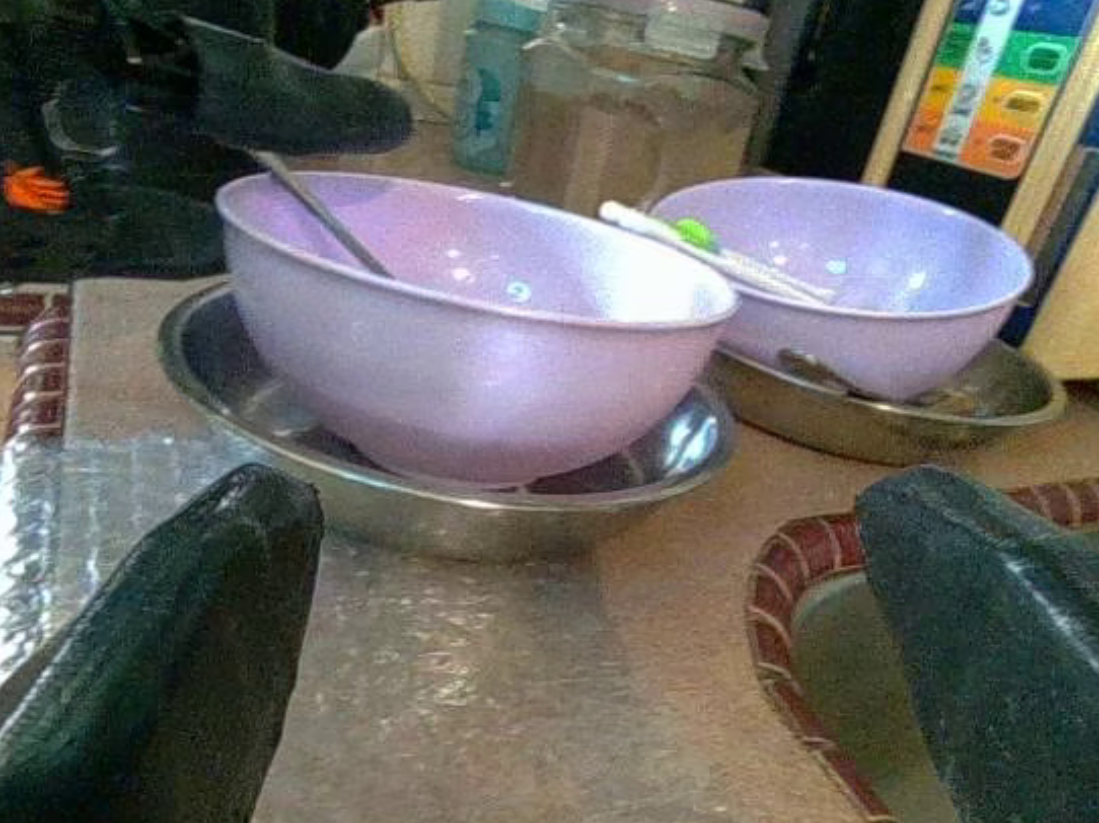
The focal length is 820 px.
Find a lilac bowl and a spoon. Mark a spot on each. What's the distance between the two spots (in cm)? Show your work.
Lilac bowl: pixel (534, 335), depth ~ 17.4 cm
Spoon: pixel (268, 159), depth ~ 23.5 cm
Gap in the image plane ~ 9.7 cm
Depth gap = 23.5 - 17.4 = 6.1 cm
Total distance = sqrt(gap in the image plane**2 + depth gap**2) = sqrt(9.7**2 + 6.1**2) = 11.5 cm
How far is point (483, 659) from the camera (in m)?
0.180
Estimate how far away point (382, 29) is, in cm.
80.7
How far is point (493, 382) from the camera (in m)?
0.184
